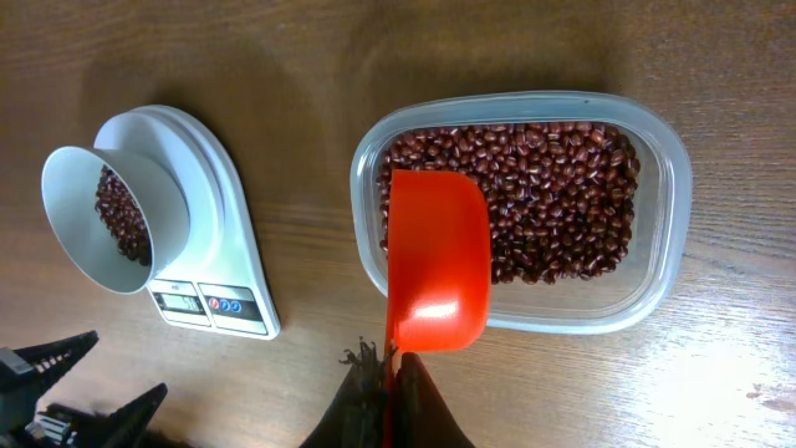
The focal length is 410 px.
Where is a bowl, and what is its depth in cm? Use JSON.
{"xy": [72, 166], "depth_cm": 31.7}
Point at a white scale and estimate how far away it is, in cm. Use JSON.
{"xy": [208, 290], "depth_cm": 38.5}
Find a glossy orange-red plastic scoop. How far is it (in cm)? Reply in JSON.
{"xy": [445, 310], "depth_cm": 9.7}
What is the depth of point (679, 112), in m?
0.218
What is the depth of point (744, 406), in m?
0.256
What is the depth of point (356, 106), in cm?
28.7
